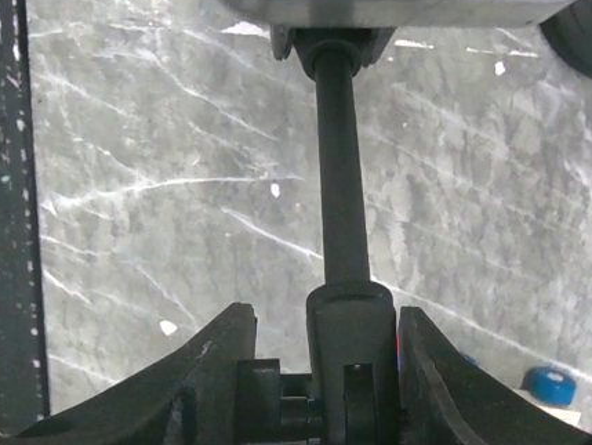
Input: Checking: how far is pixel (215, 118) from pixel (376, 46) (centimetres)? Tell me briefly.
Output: Straight-line distance, pixel (215, 118) to pixel (376, 46): 15.7 cm.
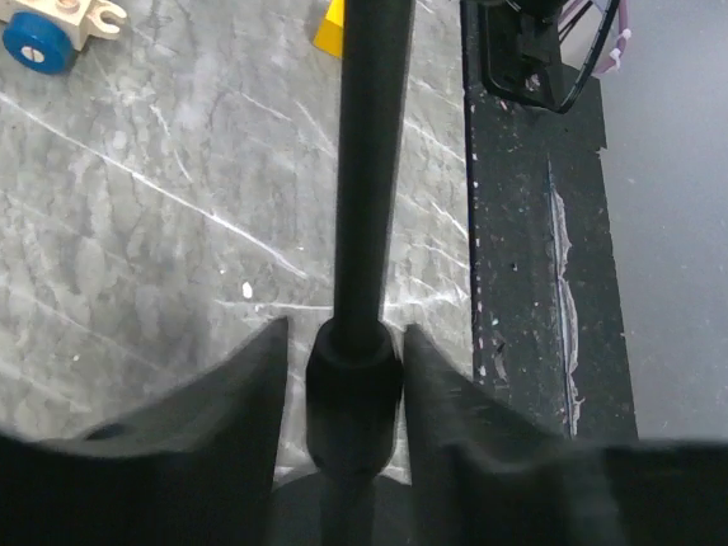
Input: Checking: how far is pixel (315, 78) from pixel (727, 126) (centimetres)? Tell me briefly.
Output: Straight-line distance, pixel (315, 78) to pixel (727, 126): 40.8 cm.
